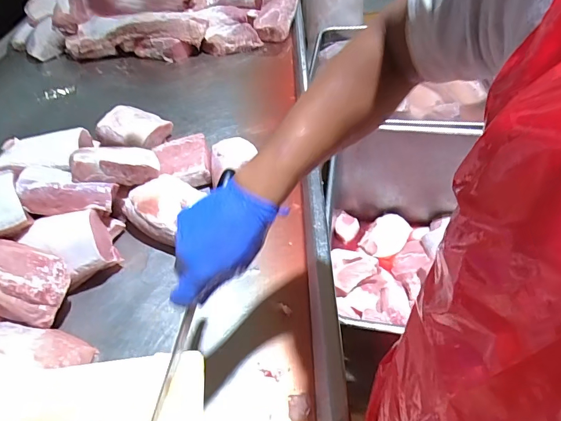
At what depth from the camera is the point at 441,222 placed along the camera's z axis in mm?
1387

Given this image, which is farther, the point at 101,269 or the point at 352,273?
the point at 352,273

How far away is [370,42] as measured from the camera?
0.390m

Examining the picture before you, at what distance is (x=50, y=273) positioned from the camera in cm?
64.8

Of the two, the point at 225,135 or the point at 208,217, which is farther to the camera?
the point at 225,135

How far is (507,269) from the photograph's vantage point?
18.9 centimetres

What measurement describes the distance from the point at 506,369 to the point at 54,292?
647 millimetres

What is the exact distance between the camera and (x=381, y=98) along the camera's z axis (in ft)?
1.355

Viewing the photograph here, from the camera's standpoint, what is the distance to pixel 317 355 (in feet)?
1.992

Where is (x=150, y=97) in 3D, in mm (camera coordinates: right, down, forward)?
(-481, -421, 1495)

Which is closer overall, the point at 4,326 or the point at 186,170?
the point at 4,326

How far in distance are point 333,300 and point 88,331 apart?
0.412 metres

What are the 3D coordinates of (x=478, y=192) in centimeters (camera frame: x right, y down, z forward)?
(11.2, -1.0, 22.7)

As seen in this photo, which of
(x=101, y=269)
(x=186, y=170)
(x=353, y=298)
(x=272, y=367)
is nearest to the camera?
(x=272, y=367)

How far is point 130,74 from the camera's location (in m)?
1.411

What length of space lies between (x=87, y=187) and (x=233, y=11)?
1.022m

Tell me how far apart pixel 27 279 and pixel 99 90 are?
1.038 metres

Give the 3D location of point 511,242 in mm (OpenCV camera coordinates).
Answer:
(108, 15, 189)

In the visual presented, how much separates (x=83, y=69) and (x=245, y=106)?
0.769 meters

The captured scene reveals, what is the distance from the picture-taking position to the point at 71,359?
0.594 meters

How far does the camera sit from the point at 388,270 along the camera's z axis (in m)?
1.313

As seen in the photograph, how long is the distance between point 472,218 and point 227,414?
0.466 meters

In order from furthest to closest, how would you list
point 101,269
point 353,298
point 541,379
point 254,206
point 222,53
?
1. point 222,53
2. point 353,298
3. point 101,269
4. point 254,206
5. point 541,379
